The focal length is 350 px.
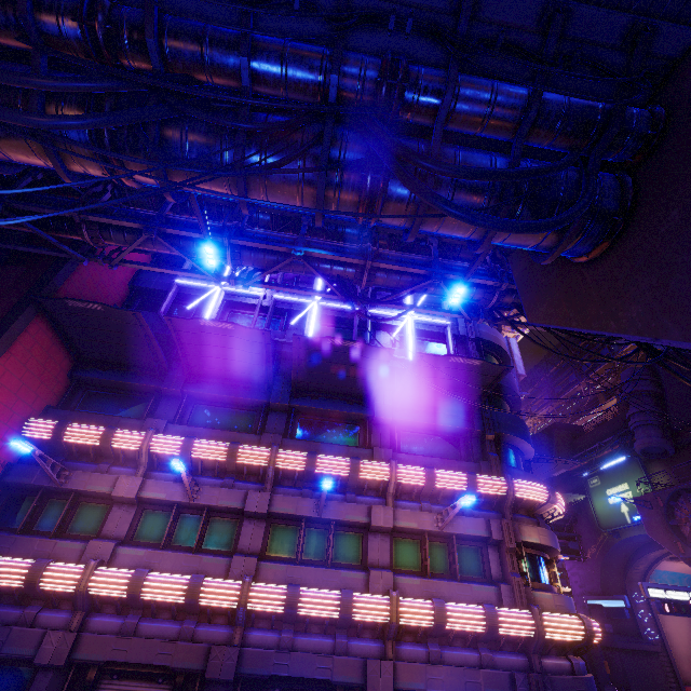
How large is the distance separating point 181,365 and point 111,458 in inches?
187

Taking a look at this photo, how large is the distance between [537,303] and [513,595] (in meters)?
11.1

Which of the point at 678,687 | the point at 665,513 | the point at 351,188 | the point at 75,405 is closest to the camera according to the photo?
the point at 351,188

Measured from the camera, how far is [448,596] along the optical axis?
12711 millimetres

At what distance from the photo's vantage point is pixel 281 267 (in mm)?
12906

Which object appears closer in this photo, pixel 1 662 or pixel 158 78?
pixel 158 78

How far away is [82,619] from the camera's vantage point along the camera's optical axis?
36.3 feet

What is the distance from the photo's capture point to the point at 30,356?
13586mm

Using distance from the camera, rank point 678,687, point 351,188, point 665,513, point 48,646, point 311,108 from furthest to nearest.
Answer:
point 678,687 > point 665,513 > point 48,646 > point 351,188 > point 311,108

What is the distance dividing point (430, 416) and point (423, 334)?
18.2 ft

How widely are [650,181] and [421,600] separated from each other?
536 inches

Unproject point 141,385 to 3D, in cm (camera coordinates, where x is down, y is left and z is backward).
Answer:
(188, 946, -1606)

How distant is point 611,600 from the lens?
3181 centimetres

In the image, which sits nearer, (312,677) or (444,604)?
(312,677)

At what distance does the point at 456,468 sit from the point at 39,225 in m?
19.0

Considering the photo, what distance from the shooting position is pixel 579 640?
41.0 ft

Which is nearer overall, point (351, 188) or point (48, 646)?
point (351, 188)

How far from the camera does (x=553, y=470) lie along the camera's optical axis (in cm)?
2283

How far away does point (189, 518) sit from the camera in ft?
44.9

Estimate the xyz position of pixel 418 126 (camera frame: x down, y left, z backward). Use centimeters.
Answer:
(-462, -154, -729)

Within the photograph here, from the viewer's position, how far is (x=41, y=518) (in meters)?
13.0

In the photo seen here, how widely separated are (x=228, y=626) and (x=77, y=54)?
15.7m

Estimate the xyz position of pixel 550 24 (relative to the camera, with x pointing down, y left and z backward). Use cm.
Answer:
(-534, -340, -574)
